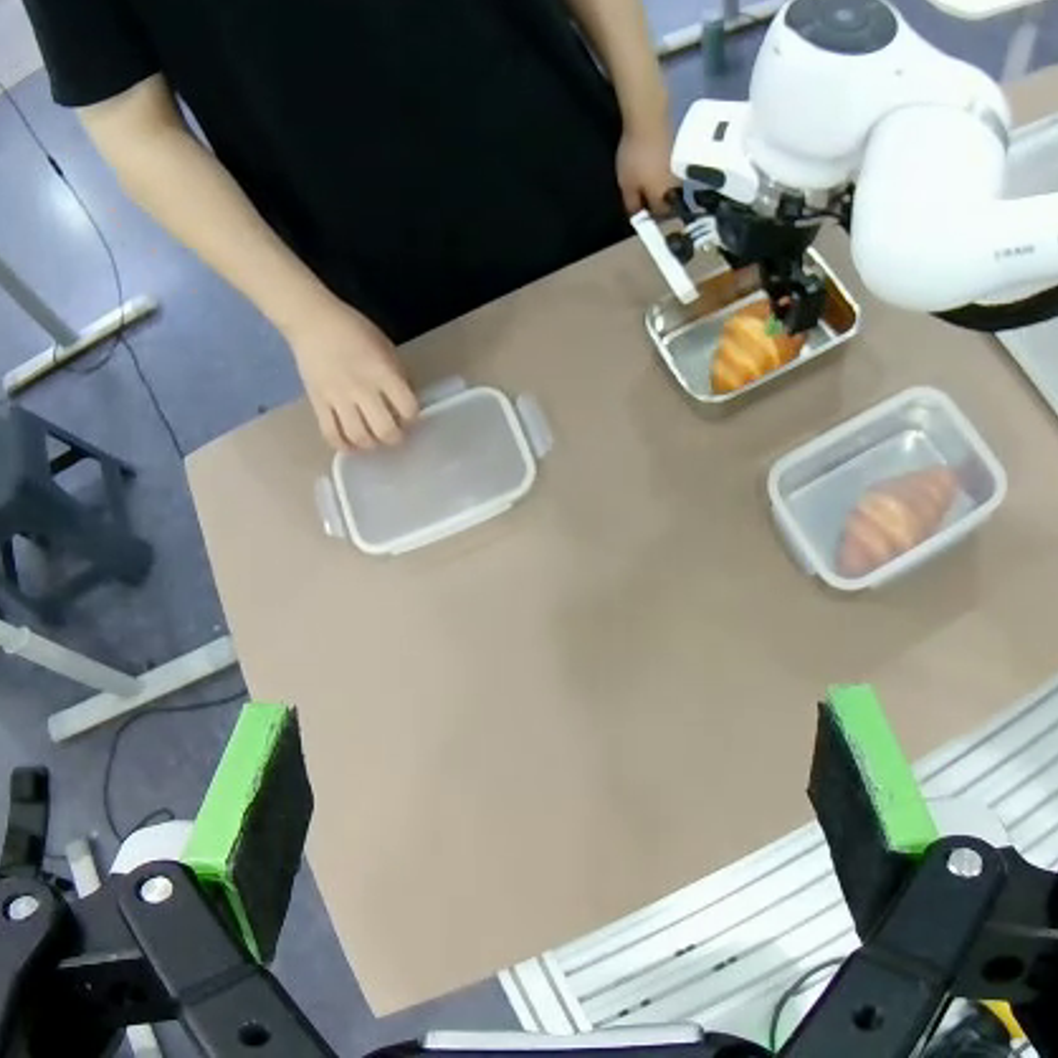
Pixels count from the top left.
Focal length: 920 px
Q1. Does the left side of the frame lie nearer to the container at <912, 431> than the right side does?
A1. no

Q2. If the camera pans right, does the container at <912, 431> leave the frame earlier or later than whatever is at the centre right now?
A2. later

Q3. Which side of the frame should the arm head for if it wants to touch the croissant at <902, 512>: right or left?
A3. right

